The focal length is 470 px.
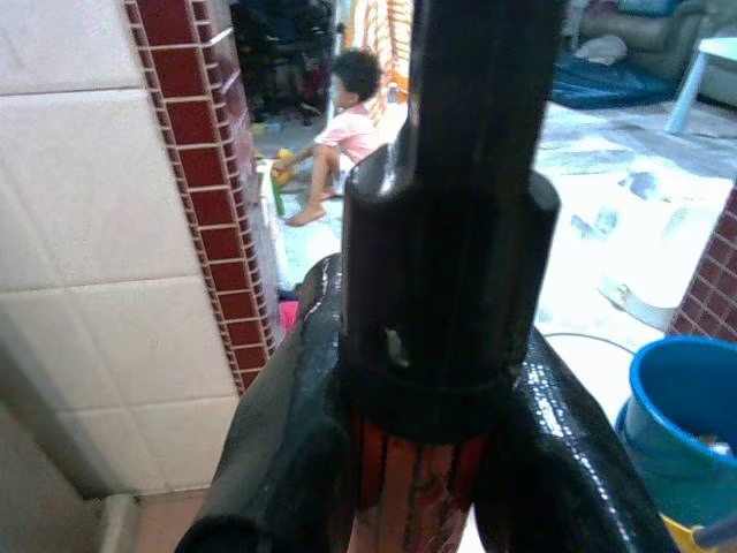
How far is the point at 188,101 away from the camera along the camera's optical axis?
1.557 ft

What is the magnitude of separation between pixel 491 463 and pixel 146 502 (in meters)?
1.05

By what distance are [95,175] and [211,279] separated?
0.18 metres

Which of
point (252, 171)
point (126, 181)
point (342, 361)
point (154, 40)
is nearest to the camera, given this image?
point (342, 361)

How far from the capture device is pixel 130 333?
0.66 meters

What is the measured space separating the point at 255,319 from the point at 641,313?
3.269 ft

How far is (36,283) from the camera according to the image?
23.35 inches

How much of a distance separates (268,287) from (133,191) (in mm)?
240

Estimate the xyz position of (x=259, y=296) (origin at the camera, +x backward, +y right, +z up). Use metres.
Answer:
(-0.648, -0.155, -0.029)

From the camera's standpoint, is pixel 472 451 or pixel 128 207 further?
pixel 128 207

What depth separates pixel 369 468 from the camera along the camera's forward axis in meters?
0.07

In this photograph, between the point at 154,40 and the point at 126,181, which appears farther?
the point at 126,181

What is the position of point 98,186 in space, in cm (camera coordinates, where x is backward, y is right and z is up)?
(-52.4, -30.7, 10.0)

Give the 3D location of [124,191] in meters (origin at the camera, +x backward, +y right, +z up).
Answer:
(-0.531, -0.280, 0.095)

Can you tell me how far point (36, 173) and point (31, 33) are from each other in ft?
0.47

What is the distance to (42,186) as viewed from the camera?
1.695ft

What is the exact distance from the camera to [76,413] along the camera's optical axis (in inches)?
29.61

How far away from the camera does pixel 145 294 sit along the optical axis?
0.62 metres

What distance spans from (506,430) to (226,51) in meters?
0.56

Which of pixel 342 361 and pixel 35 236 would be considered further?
pixel 35 236

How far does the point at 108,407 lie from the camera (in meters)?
0.75

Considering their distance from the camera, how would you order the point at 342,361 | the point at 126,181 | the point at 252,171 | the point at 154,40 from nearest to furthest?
the point at 342,361 < the point at 154,40 < the point at 126,181 < the point at 252,171

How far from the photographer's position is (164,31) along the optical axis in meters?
0.43
